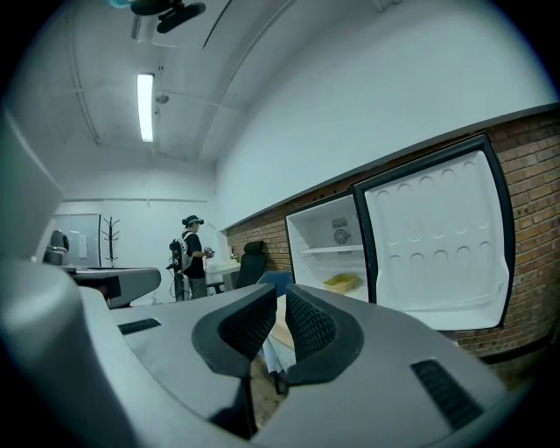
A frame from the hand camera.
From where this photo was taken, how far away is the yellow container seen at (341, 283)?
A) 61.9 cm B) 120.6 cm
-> A
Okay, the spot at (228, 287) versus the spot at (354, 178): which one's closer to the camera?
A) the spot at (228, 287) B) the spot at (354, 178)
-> B
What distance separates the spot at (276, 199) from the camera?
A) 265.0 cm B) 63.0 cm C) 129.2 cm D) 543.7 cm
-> C
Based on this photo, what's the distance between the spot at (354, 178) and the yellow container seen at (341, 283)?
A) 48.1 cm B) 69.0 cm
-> B
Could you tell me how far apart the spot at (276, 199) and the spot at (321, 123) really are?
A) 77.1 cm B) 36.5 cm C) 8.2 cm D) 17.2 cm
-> A
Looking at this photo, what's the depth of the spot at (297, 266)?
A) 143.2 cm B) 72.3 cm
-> B
